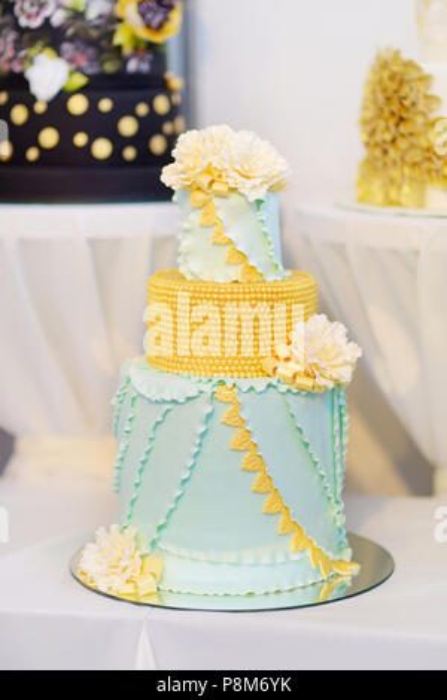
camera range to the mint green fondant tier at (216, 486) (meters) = 1.605
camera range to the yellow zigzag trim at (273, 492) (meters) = 1.610
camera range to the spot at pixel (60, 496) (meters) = 1.960
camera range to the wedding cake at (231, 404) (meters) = 1.594
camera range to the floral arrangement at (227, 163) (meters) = 1.597
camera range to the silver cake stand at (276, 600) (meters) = 1.594
